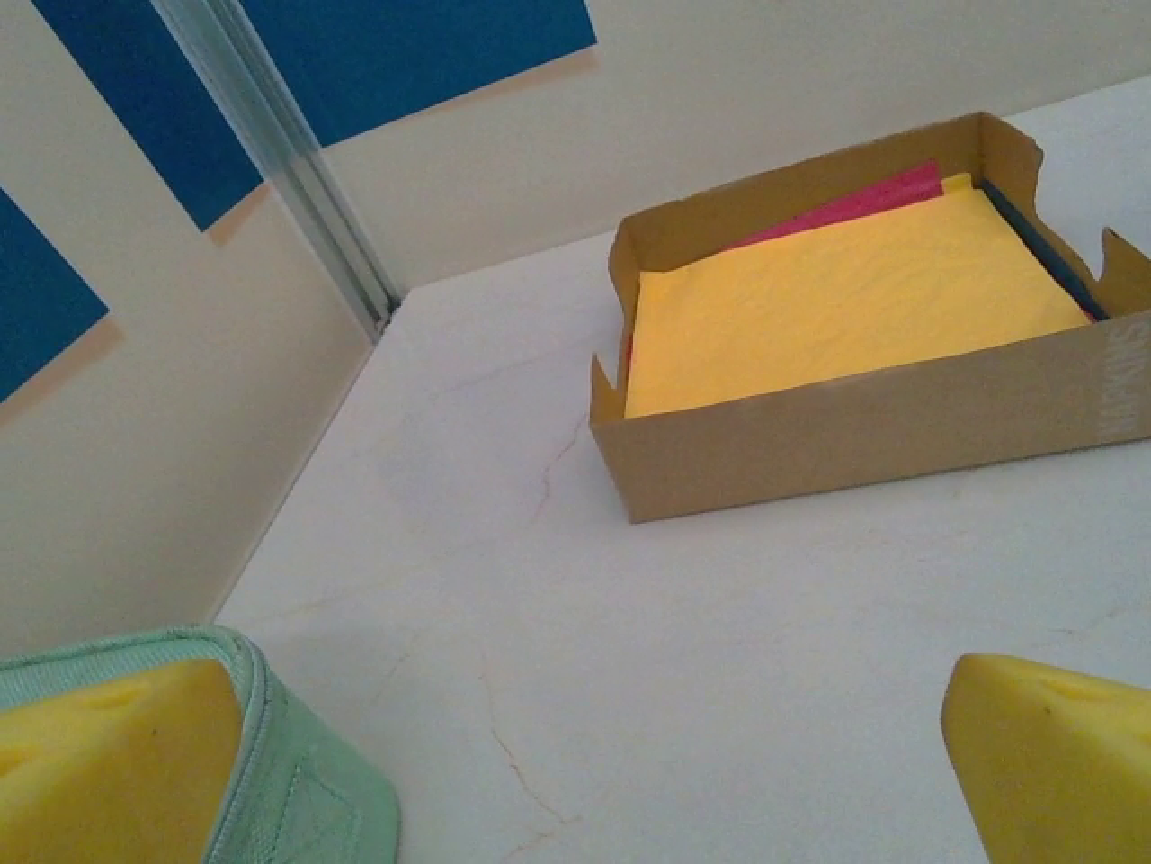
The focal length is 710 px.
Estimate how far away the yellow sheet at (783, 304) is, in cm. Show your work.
Physical span ≈ 20.0 cm
Edge pixels: (634, 335), (1030, 254)
Apparent span = sqrt((1030 - 634)^2 + (335 - 254)^2) = 404 px
Depth = focal length * physical span / apparent span = 710 * 20.0 / 404 = 35.1 cm
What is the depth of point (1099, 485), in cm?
24.8
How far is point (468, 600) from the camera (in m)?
0.316
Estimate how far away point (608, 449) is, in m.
0.286
